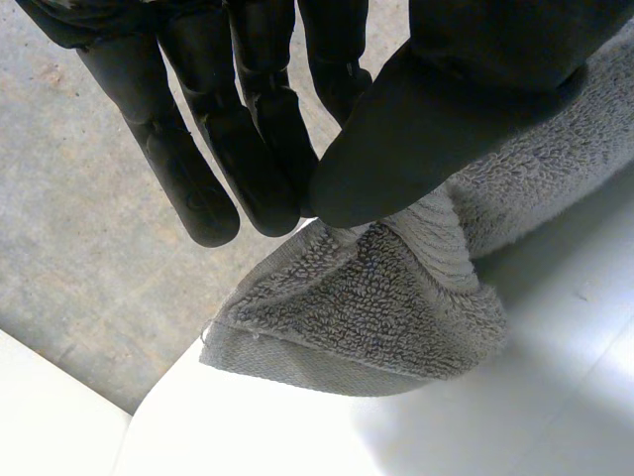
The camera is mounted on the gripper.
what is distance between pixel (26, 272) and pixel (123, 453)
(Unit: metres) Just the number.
0.296

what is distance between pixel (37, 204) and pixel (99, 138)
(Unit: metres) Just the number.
0.131

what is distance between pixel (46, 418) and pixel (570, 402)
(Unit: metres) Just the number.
0.574

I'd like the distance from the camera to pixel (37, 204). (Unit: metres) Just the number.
0.558

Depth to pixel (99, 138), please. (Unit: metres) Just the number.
0.569

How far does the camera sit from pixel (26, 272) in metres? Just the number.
0.565

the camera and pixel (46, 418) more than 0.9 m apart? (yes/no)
no

